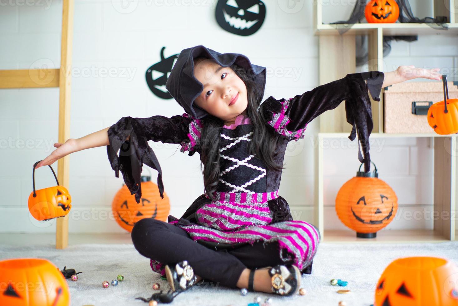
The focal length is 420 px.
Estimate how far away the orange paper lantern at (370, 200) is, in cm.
179.6
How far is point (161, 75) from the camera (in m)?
2.068
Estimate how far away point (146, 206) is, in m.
1.881
